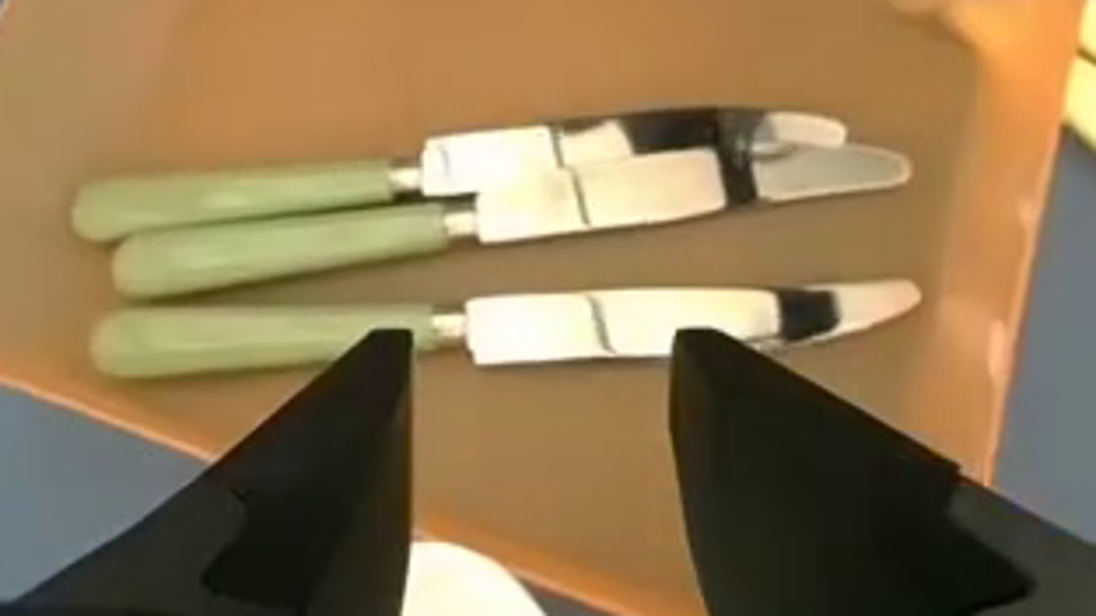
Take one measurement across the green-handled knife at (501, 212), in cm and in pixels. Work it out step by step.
Physical span ~ 21.9 cm
Edges: (112, 272), (891, 152)
Span in the image = sqrt((891 - 112)**2 + (272 - 152)**2) = 788 px
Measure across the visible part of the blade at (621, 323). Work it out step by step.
Physical span ~ 11.4 cm
Edges: (467, 331), (907, 310)
Span in the image = sqrt((907 - 467)**2 + (331 - 310)**2) = 441 px
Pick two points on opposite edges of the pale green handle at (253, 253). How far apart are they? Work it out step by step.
Physical span ~ 9.6 cm
Edges: (112, 269), (446, 232)
Span in the image = sqrt((446 - 112)**2 + (269 - 232)**2) = 336 px
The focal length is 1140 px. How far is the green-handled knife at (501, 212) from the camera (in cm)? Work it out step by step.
Distance from the camera = focal length * physical span / span in the image = 1140 * 21.9 / 788 = 31.7 cm
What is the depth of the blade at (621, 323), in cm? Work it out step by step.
Distance from the camera = focal length * physical span / span in the image = 1140 * 11.4 / 441 = 29.5 cm
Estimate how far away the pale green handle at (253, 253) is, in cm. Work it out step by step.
Distance from the camera = focal length * physical span / span in the image = 1140 * 9.6 / 336 = 32.6 cm
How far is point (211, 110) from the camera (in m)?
0.35
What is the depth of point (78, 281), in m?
0.33
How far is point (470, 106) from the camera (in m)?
0.34
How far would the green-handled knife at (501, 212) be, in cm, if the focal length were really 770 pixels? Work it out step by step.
Distance from the camera = focal length * physical span / span in the image = 770 * 21.9 / 788 = 21.4 cm
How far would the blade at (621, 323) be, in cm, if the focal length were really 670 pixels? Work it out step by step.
Distance from the camera = focal length * physical span / span in the image = 670 * 11.4 / 441 = 17.3 cm
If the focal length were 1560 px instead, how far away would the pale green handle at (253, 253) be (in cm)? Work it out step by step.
Distance from the camera = focal length * physical span / span in the image = 1560 * 9.6 / 336 = 44.6 cm
